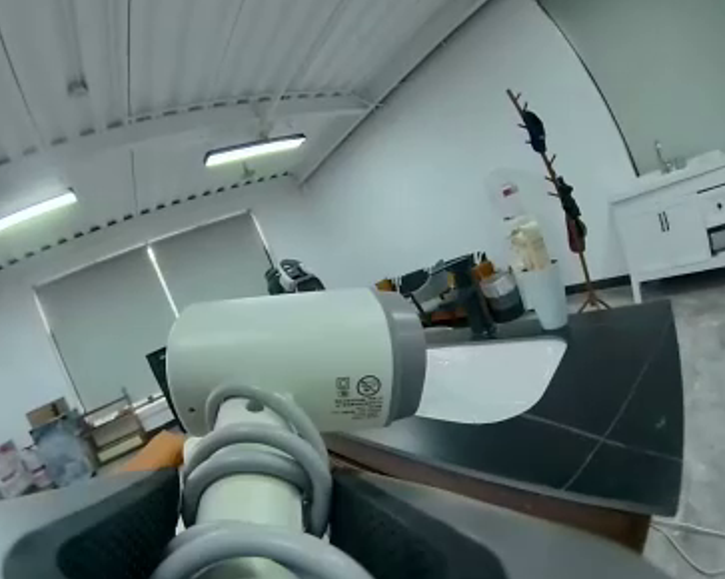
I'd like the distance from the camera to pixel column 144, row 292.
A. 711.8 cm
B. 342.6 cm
B

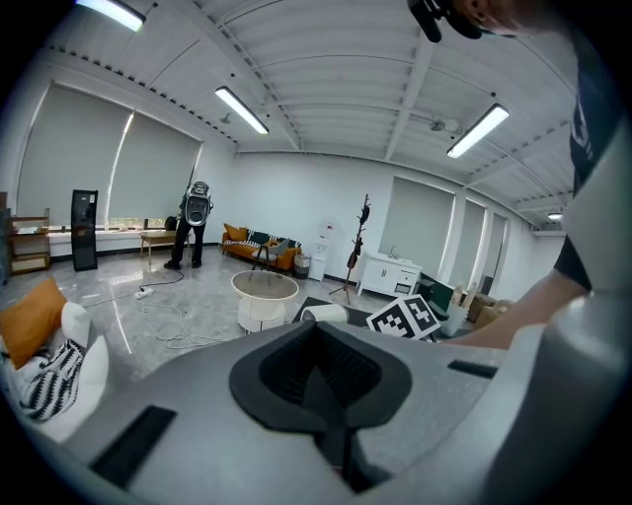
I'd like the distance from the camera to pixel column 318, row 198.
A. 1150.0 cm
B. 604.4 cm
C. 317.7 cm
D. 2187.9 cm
C

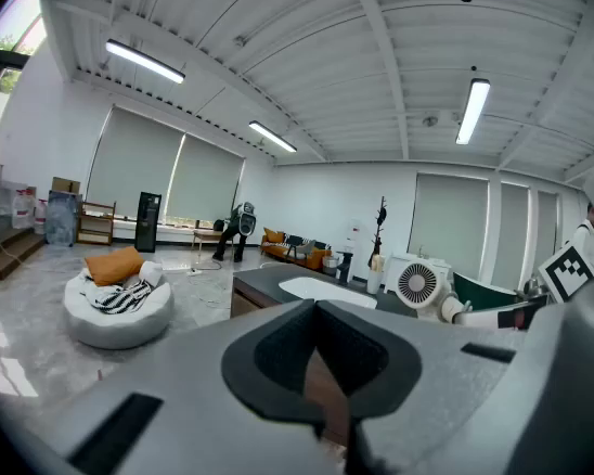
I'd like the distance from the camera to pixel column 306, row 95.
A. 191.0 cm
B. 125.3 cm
A

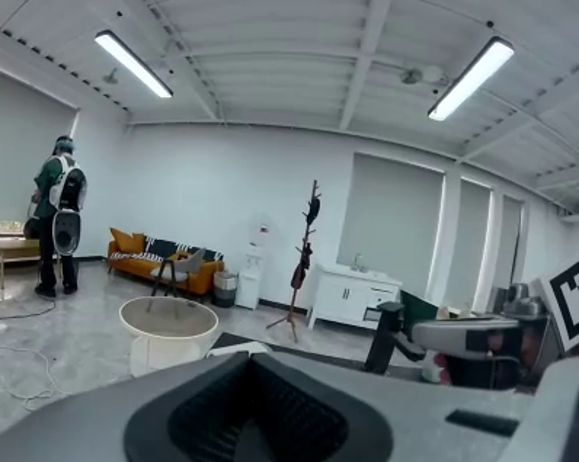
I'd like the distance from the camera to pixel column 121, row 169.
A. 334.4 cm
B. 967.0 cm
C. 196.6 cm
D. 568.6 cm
A

